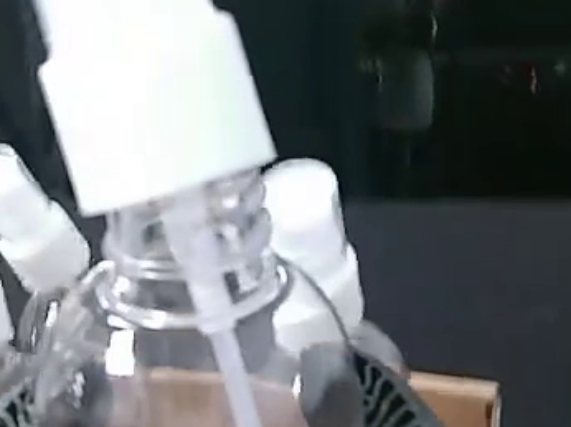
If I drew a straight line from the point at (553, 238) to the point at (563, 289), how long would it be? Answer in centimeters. About 4.4 cm apart.
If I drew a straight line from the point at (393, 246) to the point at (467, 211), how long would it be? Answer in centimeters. About 5.1 cm apart.
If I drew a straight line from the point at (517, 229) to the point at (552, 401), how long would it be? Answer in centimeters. About 12.6 cm apart.
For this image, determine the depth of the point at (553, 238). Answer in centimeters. It's roughly 39.3 cm from the lens.
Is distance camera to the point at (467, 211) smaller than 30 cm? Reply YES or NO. NO
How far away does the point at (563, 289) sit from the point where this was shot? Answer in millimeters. It's about 355 mm away.
